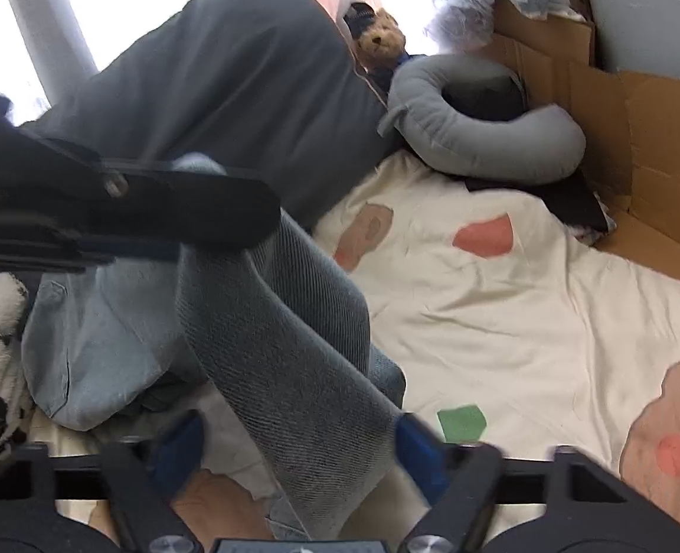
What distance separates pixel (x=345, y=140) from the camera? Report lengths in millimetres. Estimated at 605 millimetres.
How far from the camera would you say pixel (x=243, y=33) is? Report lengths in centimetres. Looks like 55.3 centimetres.
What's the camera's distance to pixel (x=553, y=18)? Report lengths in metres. 0.483 metres.
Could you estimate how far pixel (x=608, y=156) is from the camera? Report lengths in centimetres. I'd say 54.1 centimetres.
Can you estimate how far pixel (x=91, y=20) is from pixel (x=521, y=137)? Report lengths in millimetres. Roughly 682 millimetres.
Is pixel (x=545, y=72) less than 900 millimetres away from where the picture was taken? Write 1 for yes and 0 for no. 1
